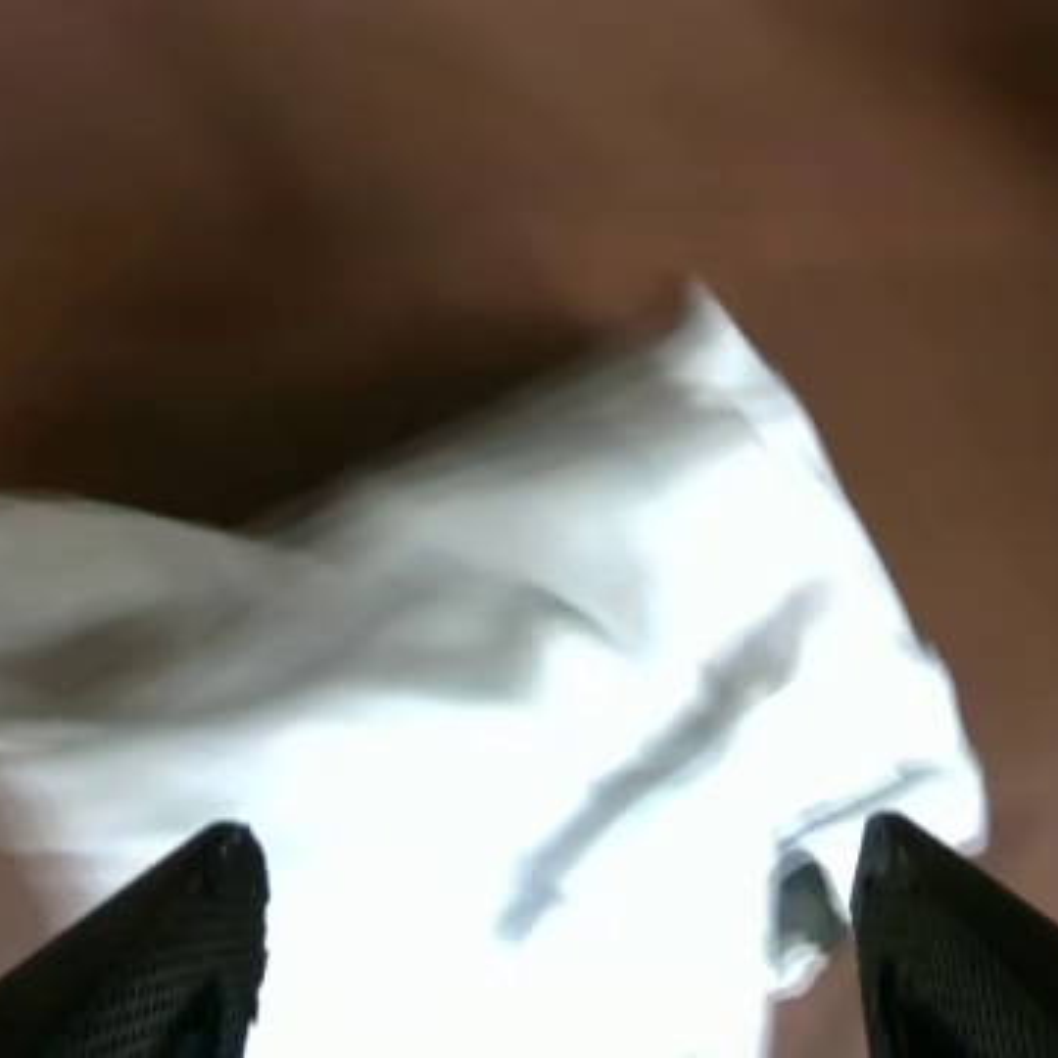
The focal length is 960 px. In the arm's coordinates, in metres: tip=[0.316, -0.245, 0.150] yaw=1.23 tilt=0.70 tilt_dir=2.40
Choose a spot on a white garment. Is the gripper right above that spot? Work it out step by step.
White garment: pixel (548, 692)
Going straight down, the gripper lands at: (385, 789)
Error right in the picture: about 0.032 m
Error up in the picture: about 0.018 m
Picture right, in the arm's axes = (cos(yaw), sin(yaw)) = (cos(1.23), sin(1.23)) = (0.334, 0.942)
Picture up, in the arm's axes = (-sin(yaw), cos(yaw)) = (-0.942, 0.334)
Move = error right * picture right + error up * picture up = 0.032 * (0.334, 0.942) + 0.018 * (-0.942, 0.334) = (-0.006, 0.036) m
Target = tip + move = (0.316, -0.245) + (-0.006, 0.036) = (0.310, -0.209) m
Distance to move = sqrt((-0.006)^2 + 0.036^2) = 0.036 m
Lined up (within 0.02 m)? 0.036 >= 0.02, so no
